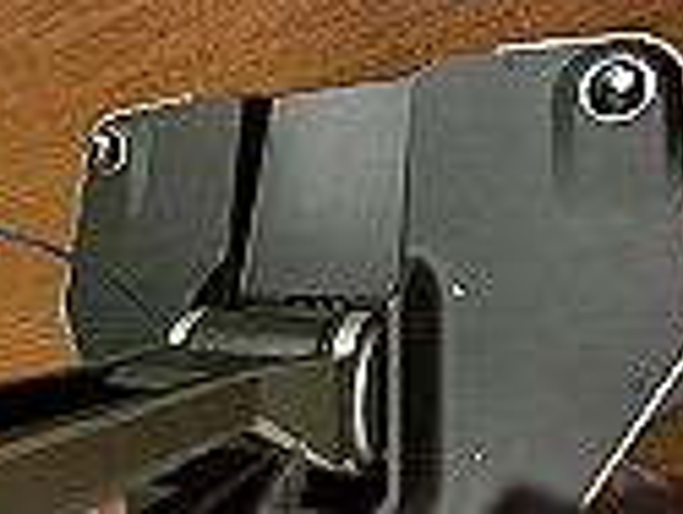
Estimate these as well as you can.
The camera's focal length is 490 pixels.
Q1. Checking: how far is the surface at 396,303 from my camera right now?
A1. 38.5 cm

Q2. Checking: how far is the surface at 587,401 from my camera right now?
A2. 36.5 cm

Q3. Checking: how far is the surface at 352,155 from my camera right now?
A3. 52.3 cm

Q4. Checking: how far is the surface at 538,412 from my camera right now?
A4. 37.5 cm

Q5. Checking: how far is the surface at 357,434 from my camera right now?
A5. 35.1 cm

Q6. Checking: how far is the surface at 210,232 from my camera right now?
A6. 53.7 cm

